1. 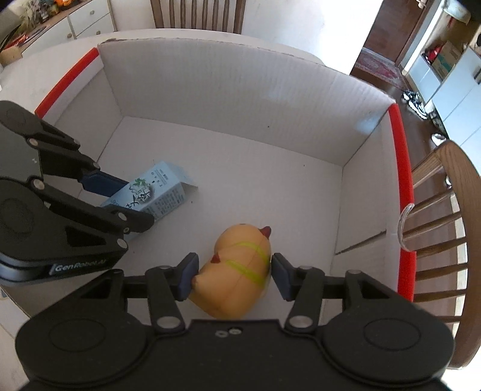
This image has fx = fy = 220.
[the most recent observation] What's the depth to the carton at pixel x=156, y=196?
About 17.9 cm
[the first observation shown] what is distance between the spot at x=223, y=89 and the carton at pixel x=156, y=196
About 11.4 cm
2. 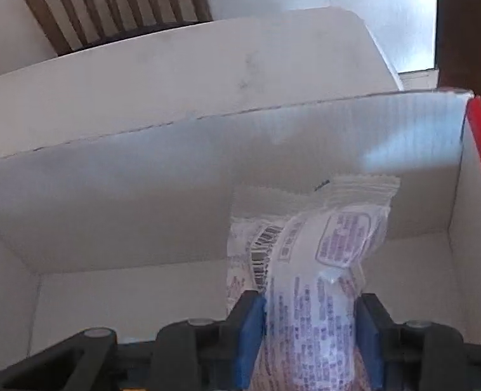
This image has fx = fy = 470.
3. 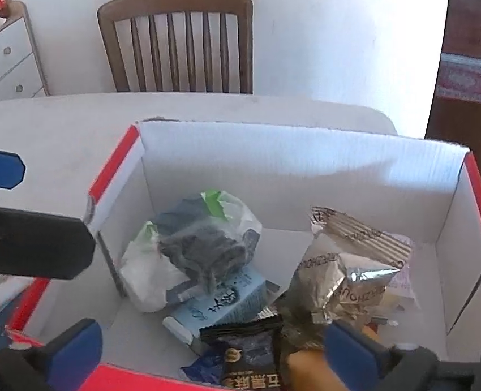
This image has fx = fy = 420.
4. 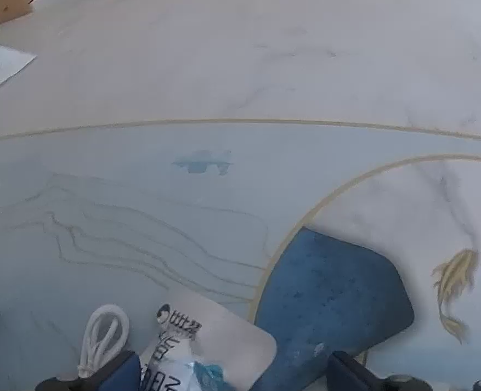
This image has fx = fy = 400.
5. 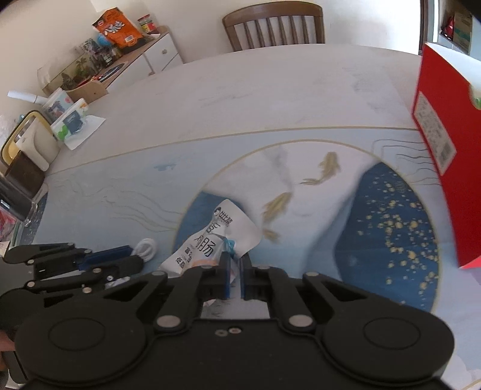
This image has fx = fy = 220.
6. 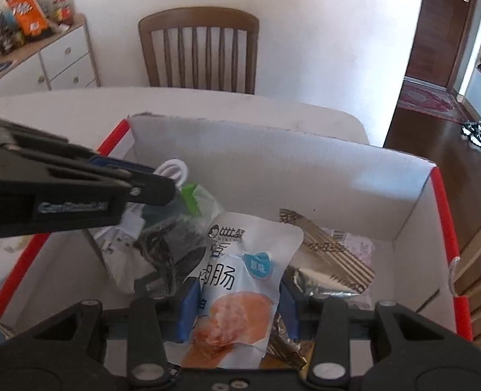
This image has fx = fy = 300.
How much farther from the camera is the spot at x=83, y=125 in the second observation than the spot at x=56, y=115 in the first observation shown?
26.5 cm
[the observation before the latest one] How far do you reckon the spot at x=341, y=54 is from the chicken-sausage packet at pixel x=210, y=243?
About 43.3 cm
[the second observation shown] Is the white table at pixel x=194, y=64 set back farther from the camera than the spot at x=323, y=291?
Yep
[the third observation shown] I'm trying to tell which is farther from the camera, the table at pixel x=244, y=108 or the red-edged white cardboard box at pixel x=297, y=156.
The table
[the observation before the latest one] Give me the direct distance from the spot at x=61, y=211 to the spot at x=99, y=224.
About 14.1 cm
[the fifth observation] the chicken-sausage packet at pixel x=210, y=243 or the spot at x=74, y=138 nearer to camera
The chicken-sausage packet at pixel x=210, y=243
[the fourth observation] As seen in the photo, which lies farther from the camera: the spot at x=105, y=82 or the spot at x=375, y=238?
The spot at x=105, y=82
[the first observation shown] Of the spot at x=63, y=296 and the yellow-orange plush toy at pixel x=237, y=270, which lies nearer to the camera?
The yellow-orange plush toy at pixel x=237, y=270
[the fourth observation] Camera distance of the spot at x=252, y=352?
About 14.0 cm
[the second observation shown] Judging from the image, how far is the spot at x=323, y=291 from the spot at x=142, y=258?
About 18.6 cm
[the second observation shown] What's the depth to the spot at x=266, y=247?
About 13.5 cm
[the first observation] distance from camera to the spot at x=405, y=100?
About 154.6 cm
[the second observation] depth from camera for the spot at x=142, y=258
About 28.9 cm
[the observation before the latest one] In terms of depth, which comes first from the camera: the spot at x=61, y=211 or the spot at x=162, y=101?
The spot at x=61, y=211
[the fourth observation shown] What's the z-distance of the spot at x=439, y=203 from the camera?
About 20.6 cm
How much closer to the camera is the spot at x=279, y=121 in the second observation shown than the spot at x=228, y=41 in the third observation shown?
96.1 cm
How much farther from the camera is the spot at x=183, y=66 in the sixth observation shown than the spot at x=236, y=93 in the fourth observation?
83.6 cm
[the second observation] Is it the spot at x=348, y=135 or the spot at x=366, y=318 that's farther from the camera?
The spot at x=348, y=135
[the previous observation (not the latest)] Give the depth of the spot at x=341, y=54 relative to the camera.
About 34.7 cm
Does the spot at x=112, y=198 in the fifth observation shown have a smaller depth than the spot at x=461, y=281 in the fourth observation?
Nope
